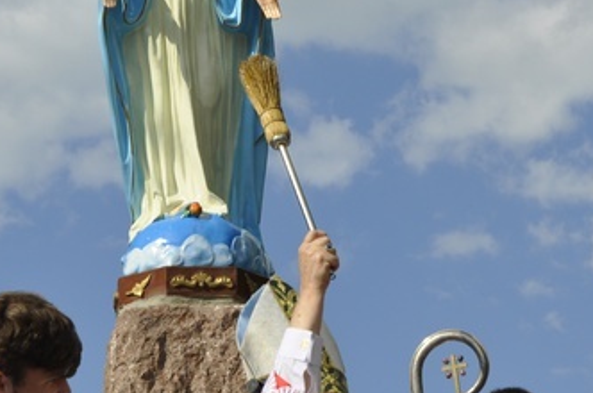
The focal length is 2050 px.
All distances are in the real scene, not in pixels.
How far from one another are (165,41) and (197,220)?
93 cm

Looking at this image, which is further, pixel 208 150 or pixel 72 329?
pixel 208 150

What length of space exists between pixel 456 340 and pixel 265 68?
97cm

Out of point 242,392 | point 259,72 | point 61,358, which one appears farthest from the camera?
point 242,392

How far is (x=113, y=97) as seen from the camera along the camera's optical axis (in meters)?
9.13

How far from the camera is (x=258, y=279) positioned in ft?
28.0

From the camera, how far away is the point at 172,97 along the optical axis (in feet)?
29.6

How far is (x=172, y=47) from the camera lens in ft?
29.6

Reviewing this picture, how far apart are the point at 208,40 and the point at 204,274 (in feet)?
3.91

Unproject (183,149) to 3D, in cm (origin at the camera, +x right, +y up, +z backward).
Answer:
(-49, 21, -892)

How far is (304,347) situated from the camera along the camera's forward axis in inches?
186

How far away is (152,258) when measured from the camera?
8500 mm

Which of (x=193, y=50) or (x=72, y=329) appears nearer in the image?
(x=72, y=329)

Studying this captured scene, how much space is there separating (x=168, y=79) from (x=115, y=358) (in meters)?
1.37

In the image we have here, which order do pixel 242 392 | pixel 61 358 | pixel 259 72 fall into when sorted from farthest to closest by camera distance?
pixel 242 392, pixel 259 72, pixel 61 358

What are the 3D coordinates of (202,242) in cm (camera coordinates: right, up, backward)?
(-39, -19, -848)

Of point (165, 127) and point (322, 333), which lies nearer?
point (322, 333)

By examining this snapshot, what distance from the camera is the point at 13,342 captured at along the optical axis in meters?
4.28

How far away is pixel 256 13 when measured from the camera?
8983mm

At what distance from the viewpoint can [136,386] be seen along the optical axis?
826 centimetres

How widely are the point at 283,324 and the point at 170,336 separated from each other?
3.23m

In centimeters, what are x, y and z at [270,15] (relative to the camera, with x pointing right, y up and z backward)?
(-11, 75, -844)

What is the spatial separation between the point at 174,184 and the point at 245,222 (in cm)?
36
